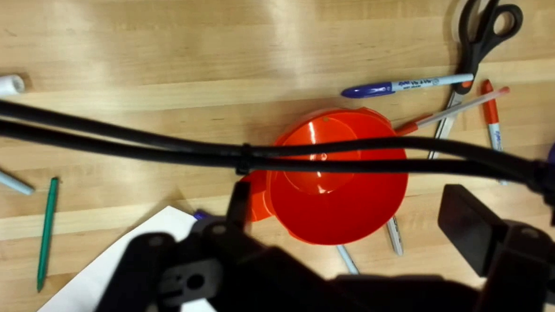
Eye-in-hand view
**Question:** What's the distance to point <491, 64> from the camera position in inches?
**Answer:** 15.6 inches.

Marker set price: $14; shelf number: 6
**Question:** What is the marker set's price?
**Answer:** The marker set costs $14.

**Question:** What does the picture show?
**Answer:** It shows a gripper's view of a wooden tabletop with a red container, scissors and assorted pens or markers.

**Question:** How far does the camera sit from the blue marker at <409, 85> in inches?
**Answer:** 14.9 inches.

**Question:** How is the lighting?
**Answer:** The scene is brightly lit, with shiny reflections on the red container.

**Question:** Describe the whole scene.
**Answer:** A red, rounded container sits on a light wooden surface with markers, scissors and a green pencil-like stick scattered around it. Black cables cross the view, and dark gripper parts fill the bottom. A white sheet lies at the lower left.

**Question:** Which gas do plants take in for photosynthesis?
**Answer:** Carbon dioxide

